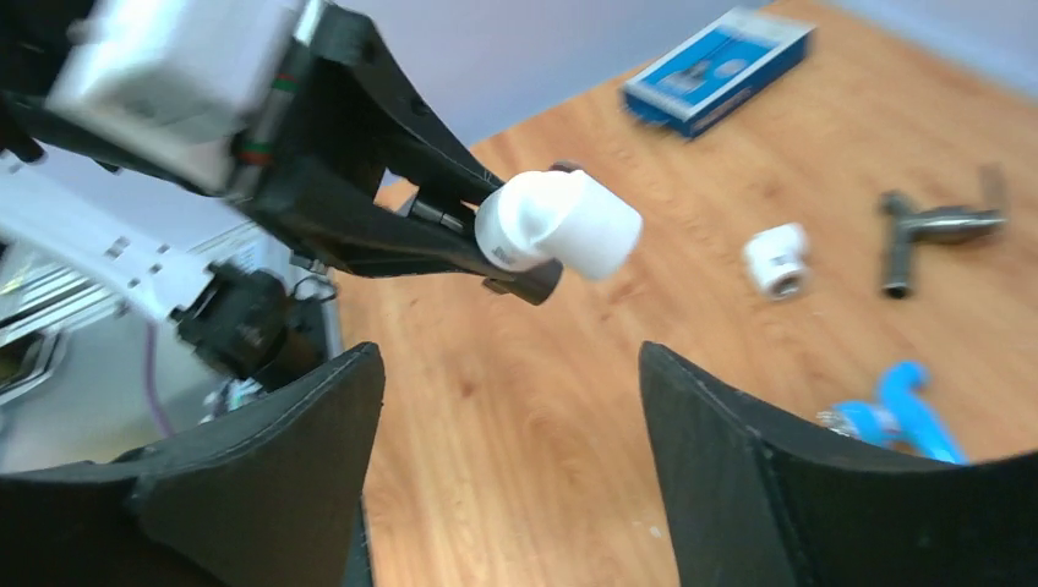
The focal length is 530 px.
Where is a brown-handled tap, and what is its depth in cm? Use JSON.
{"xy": [949, 225], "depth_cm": 41.0}
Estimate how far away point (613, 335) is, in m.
0.470
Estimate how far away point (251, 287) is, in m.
0.442
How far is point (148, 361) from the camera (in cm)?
62.6
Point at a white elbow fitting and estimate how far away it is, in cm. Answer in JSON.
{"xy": [552, 217], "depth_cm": 19.2}
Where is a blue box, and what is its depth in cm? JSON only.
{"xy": [711, 73], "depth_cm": 59.6}
